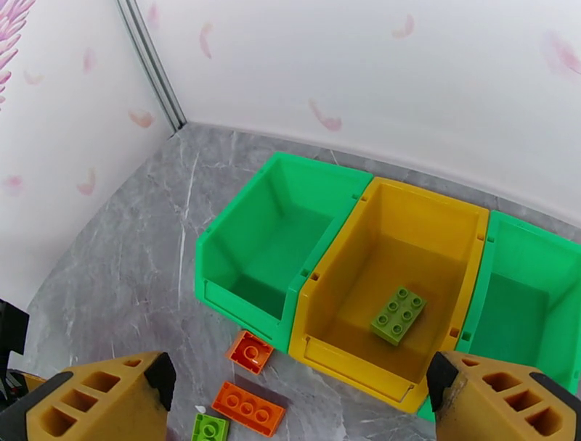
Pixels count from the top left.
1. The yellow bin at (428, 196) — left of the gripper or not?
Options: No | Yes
No
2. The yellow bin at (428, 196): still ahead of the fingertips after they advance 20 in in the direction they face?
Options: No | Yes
No
